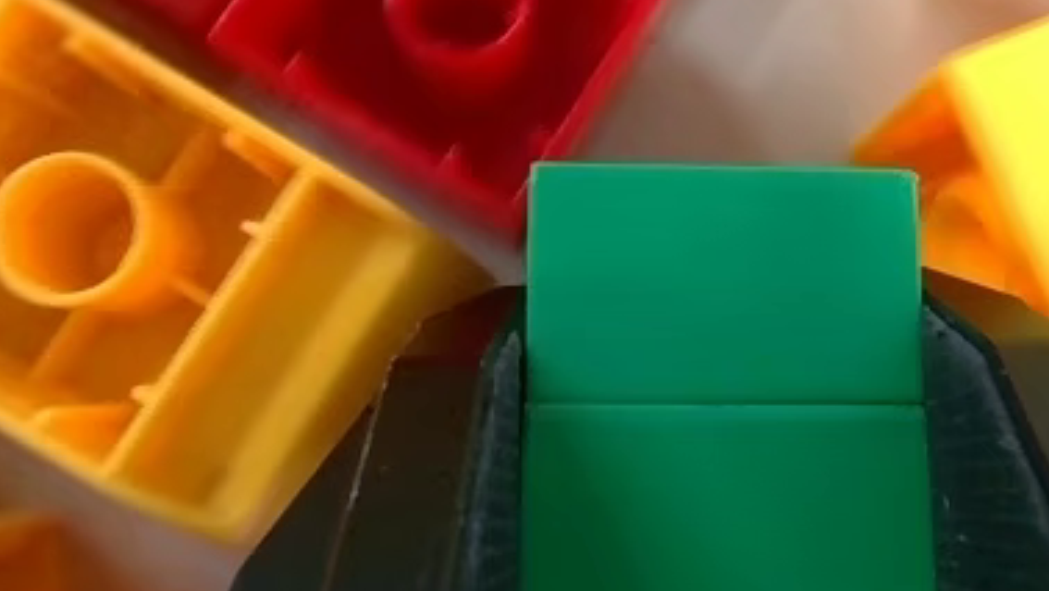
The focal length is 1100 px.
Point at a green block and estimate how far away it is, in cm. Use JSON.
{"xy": [686, 284], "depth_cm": 8.6}
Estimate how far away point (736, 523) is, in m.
0.083
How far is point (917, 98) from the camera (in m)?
0.099
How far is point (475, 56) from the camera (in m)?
0.095
